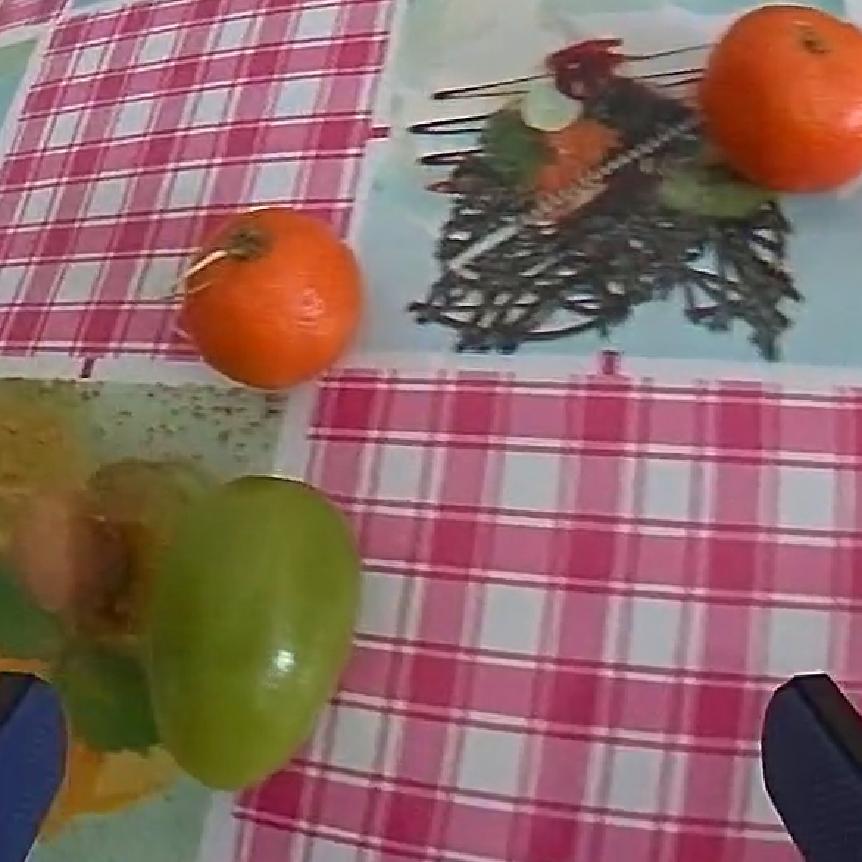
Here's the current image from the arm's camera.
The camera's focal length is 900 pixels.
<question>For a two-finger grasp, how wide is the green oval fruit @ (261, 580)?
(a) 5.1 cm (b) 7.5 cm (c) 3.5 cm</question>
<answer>c</answer>
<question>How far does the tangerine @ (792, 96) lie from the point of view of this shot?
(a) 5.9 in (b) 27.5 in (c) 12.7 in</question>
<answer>a</answer>
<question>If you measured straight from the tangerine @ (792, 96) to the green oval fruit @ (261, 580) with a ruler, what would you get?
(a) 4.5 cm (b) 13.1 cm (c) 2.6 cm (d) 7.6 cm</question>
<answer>b</answer>
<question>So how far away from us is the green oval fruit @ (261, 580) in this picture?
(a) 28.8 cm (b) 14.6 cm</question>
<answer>b</answer>
